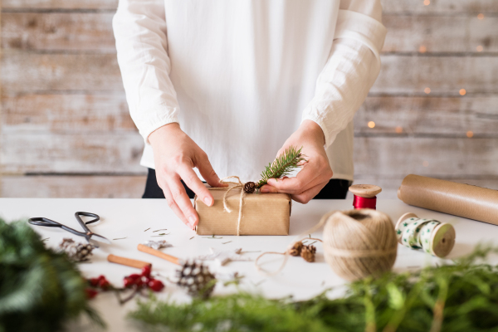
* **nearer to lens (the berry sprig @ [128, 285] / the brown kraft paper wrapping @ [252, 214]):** the berry sprig
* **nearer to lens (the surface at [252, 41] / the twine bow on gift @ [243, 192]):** the twine bow on gift @ [243, 192]
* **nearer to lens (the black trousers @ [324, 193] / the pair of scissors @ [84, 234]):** the pair of scissors
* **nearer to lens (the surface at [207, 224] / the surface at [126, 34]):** the surface at [207, 224]
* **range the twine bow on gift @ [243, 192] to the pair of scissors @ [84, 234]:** 24.3 centimeters
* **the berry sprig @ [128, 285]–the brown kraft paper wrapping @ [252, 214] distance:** 23.4 centimeters
